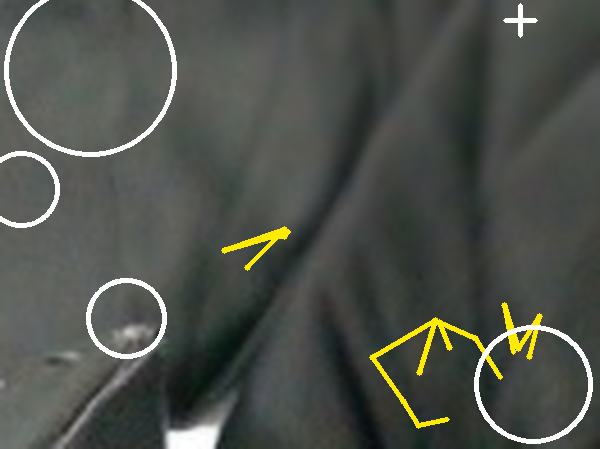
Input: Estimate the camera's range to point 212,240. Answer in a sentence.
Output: From the lens, point 212,240 is about 6.3 in away.
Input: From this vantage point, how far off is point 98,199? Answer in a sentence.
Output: In camera coordinates, point 98,199 has a depth of 6.7 in.
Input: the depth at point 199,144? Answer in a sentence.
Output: By my estimate, point 199,144 is 6.5 in from the camera.
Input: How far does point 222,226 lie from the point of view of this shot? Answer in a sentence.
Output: The estimated depth of point 222,226 from the camera is 6.3 in.
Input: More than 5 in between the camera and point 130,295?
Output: Yep.
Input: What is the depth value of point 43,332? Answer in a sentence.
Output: The photo places point 43,332 at a depth of 6.7 in.
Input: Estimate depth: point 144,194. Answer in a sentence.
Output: By my estimate, point 144,194 is 6.6 in from the camera.
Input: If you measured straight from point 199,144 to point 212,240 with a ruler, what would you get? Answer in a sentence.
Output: distance from point 199,144 to point 212,240 is roughly 0.7 in
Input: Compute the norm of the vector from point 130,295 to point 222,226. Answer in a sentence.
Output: The distance of point 130,295 from point 222,226 is about 0.8 in.
